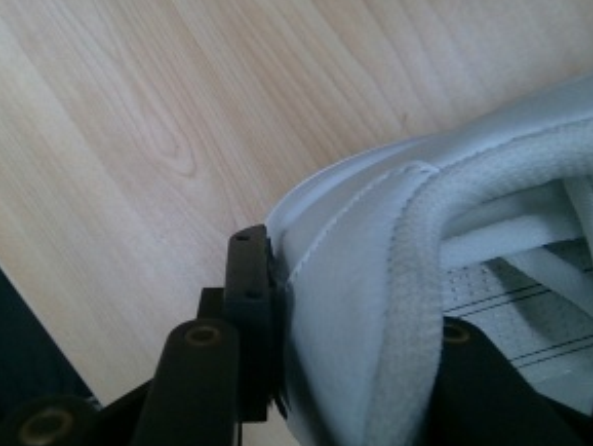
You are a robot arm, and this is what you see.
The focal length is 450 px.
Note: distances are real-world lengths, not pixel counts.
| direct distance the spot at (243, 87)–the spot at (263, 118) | 0.7 inches |
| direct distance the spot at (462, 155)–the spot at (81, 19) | 8.2 inches |
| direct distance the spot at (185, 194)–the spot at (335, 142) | 3.2 inches |
